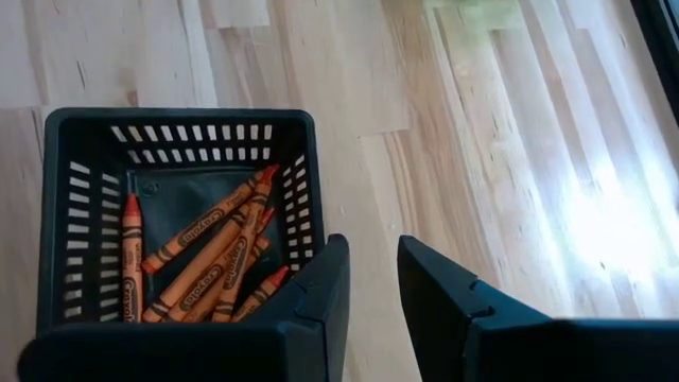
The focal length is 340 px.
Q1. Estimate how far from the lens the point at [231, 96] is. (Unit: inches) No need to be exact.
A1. 9 in

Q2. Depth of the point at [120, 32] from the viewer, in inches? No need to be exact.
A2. 8 in

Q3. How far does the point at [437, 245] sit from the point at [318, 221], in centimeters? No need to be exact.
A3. 11 cm

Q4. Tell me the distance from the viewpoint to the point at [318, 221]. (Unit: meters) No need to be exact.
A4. 0.17 m

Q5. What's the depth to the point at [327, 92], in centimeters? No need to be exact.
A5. 24 cm

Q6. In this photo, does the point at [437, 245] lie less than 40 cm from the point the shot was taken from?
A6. yes

